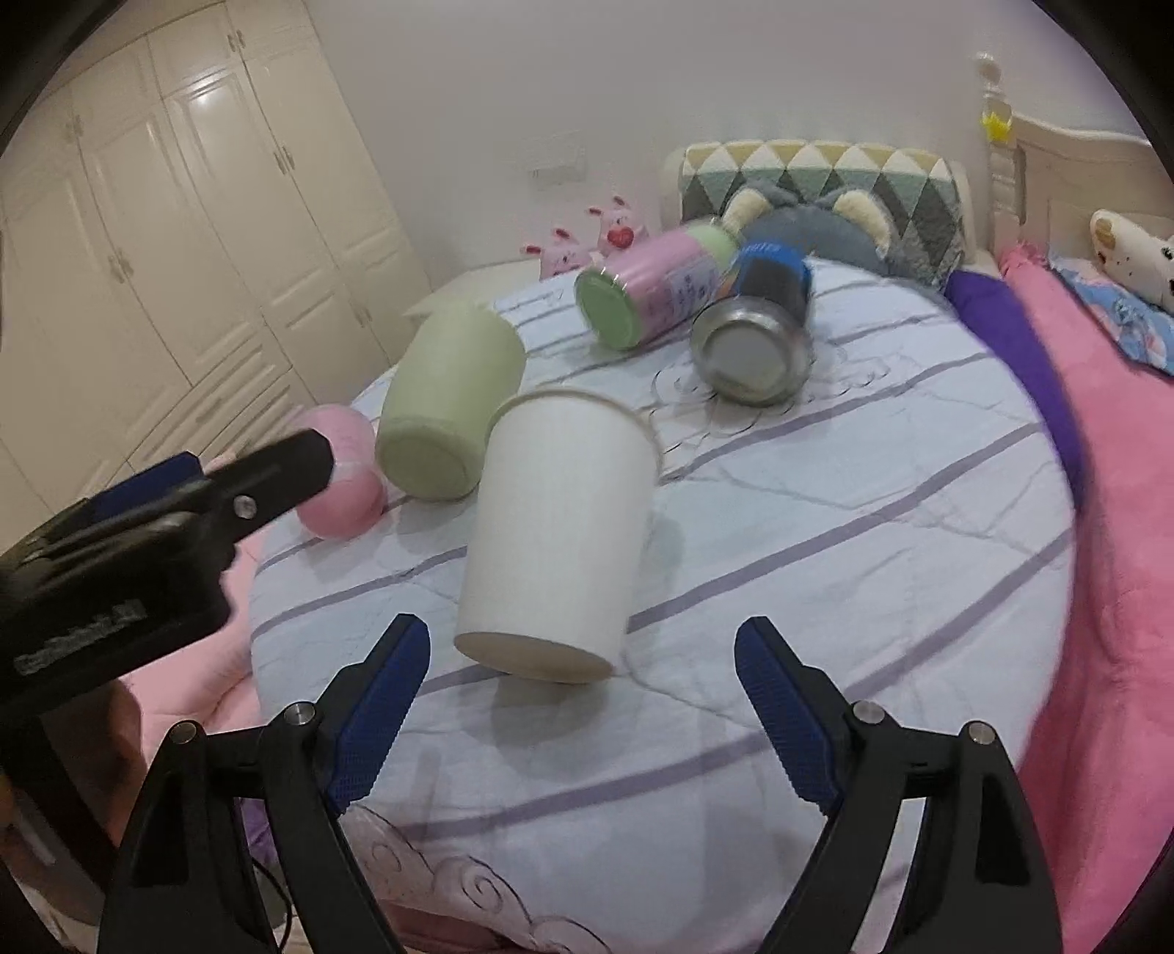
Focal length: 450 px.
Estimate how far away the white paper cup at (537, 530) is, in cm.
14.9
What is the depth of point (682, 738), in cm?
12.5
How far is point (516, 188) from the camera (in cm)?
128.5
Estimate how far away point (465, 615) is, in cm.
13.3
